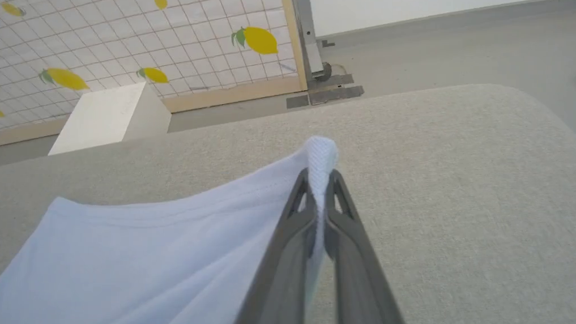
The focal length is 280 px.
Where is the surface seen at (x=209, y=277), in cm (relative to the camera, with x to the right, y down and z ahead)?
(-6.5, 9.6, 24.3)

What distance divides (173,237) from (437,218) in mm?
243

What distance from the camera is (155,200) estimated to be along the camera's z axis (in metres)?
0.313

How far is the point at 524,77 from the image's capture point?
2.528 ft

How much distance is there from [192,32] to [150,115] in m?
0.286

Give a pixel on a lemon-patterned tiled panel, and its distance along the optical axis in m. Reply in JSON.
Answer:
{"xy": [118, 20], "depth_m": 0.713}

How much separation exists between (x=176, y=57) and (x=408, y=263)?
80.5 cm

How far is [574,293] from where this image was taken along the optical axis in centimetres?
19.4

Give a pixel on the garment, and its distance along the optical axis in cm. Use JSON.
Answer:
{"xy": [135, 265], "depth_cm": 26.8}

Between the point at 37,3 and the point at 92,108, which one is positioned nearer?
the point at 37,3

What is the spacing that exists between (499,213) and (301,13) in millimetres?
780

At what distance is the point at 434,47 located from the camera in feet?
3.017

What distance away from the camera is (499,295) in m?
0.203

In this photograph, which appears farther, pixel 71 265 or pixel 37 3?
pixel 37 3

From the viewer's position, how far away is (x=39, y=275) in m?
0.289

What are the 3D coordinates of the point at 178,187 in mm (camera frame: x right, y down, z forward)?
(-119, 28, 321)

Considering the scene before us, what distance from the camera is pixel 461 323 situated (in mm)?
197

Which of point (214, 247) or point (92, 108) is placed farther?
point (92, 108)

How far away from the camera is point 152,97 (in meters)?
0.887

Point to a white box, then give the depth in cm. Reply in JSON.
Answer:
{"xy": [109, 118], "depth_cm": 80.1}
